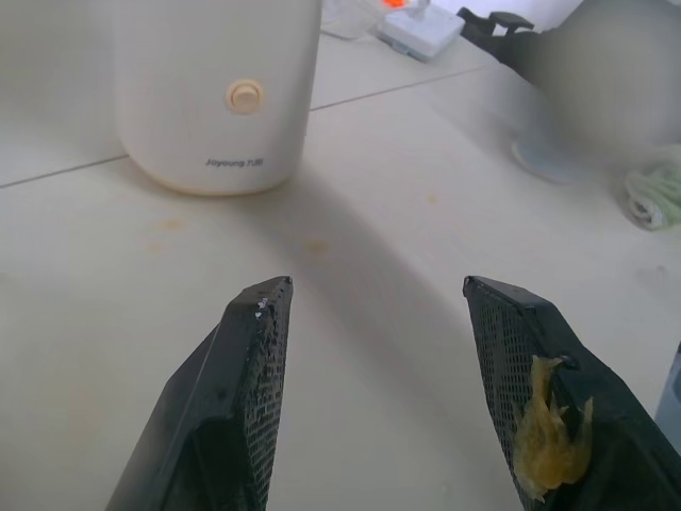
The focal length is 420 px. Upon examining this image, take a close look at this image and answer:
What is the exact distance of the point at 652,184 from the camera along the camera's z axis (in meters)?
0.478

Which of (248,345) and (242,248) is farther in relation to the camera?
(242,248)

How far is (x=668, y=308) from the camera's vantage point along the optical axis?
1.243 feet

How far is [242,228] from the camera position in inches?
10.77

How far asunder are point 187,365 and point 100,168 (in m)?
0.254

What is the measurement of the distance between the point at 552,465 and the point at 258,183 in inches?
10.43

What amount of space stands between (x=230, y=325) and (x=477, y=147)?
1.446 ft

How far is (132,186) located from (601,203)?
1.565 ft

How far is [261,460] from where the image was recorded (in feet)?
0.229

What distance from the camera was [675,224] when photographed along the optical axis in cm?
46.6

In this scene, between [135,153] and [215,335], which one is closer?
[215,335]

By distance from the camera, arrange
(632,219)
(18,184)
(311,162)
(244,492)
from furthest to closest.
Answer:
(632,219)
(311,162)
(18,184)
(244,492)

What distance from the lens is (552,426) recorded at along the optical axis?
0.205 feet

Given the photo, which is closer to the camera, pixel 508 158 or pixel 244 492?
pixel 244 492

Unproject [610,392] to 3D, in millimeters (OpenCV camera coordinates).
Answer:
(40, 20, 61)

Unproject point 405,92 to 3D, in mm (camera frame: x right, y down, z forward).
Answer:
(78, -195, 494)

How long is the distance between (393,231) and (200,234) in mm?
139

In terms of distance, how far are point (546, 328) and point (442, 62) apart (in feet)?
2.020

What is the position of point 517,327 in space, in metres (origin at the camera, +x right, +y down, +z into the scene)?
(0.032, 0.013, 0.074)

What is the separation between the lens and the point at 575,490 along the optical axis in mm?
61

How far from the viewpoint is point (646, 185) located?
478 millimetres

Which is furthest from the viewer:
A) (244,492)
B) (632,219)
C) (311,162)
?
(632,219)

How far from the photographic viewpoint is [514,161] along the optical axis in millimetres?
467
